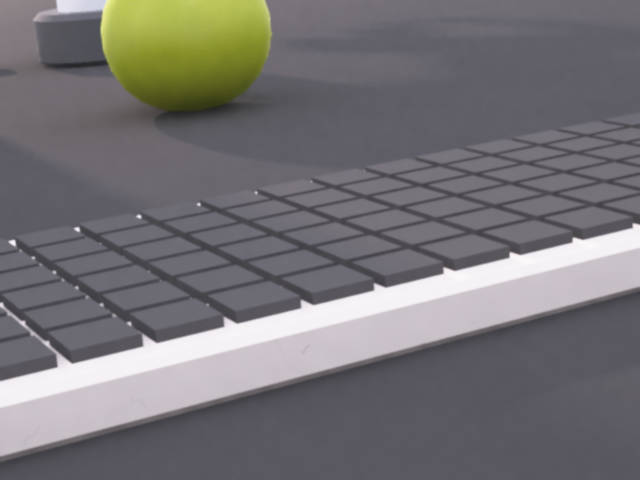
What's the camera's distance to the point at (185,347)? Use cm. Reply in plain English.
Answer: The camera is separated from the point at (185,347) by 30 cm.
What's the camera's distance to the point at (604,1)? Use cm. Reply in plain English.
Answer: The camera is separated from the point at (604,1) by 102 cm.
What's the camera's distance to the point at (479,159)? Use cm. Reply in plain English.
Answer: The camera is separated from the point at (479,159) by 44 cm.
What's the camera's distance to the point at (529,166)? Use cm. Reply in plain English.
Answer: The camera is separated from the point at (529,166) by 42 cm.
